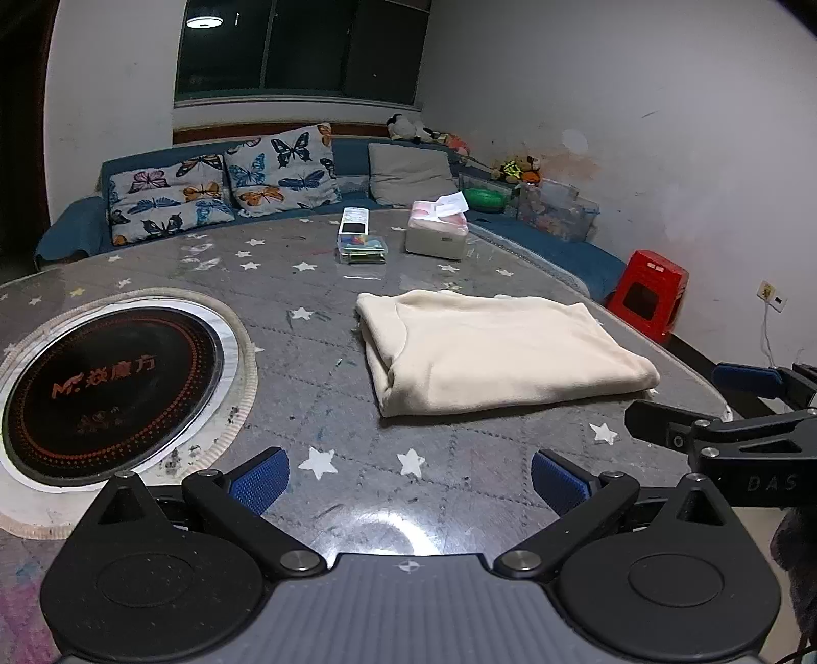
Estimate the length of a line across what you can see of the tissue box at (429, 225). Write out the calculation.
Actual size ≈ 8.6 cm
Opposite edges: (408, 222), (468, 233)
Size in the image = √((468 − 408)² + (233 − 222)²) = 61 px
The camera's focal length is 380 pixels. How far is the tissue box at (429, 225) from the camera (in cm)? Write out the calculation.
Distance from the camera = focal length × actual size ÷ size in the image = 380 × 8.6 ÷ 61 = 53.6 cm
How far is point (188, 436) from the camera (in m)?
0.222
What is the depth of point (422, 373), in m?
0.267
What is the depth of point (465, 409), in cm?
27.0
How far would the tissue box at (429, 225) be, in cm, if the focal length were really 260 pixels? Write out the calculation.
Distance from the camera = focal length × actual size ÷ size in the image = 260 × 8.6 ÷ 61 = 36.7 cm
